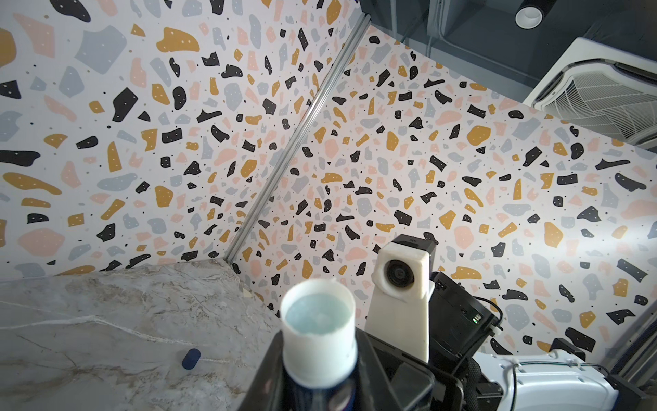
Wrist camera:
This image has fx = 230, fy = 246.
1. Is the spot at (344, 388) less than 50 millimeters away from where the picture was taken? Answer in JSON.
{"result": false}
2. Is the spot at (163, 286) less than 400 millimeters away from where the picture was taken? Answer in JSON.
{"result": false}
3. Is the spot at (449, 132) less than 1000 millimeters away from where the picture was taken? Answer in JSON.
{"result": true}
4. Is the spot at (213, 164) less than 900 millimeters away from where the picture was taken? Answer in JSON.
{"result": true}
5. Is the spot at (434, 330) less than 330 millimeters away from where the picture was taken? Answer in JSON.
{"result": true}
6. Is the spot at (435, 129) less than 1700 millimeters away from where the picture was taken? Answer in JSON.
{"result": true}
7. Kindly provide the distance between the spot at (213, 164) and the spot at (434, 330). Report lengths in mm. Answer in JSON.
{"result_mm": 621}
